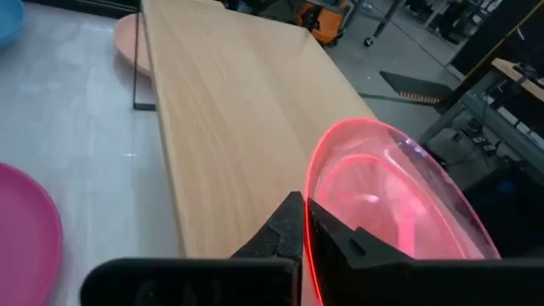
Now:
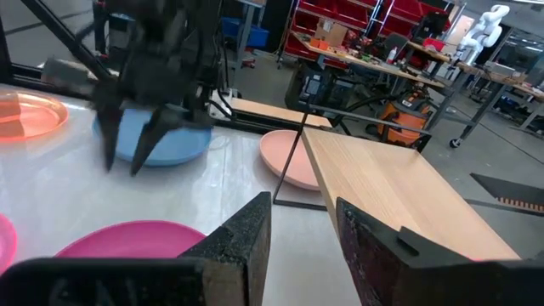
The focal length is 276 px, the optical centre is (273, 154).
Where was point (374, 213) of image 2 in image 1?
[223, 106]
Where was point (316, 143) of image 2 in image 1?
[157, 12]
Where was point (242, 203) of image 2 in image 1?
[84, 113]
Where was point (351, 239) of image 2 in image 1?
on the gripper
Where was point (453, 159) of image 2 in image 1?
[366, 58]
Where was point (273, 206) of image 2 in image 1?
[133, 113]
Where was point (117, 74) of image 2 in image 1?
out of view
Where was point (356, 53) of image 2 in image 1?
out of view
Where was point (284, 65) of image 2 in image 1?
out of view
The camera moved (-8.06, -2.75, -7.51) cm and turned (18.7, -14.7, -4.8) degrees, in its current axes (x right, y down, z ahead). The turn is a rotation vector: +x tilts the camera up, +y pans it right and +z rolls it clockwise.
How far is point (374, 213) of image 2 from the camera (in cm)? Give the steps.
Match in image 1: (223, 106)
Lens distortion: small
With the camera's turn undone = (223, 106) rotated by (-18.7, 14.7, 4.8) degrees = (295, 196)
Disparity in x = 295 - 374 = -79 px
Pixels from centre = 295 - 273 = 22 px
Depth = (focal length · move right - pixels from centre · move ahead) / disparity = (276 · (-8.06) - 22 · (-7.51)) / (-79) = (-2224.56 - (-165.22)) / (-79) = -2059.34 / (-79) = 26.1 cm
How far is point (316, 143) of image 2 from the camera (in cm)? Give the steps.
Match in image 1: (157, 12)
Lens distortion: small
With the camera's turn undone = (157, 12) rotated by (-18.7, 14.7, 4.8) degrees = (248, 113)
Disparity in x = 248 - 316 = -68 px
Pixels from centre = 248 - 273 = -25 px
Depth = (focal length · move right - pixels from centre · move ahead) / disparity = (276 · (-8.06) - (-25) · (-7.51)) / (-68) = (-2224.56 - 187.75) / (-68) = -2412.31 / (-68) = 35.5 cm
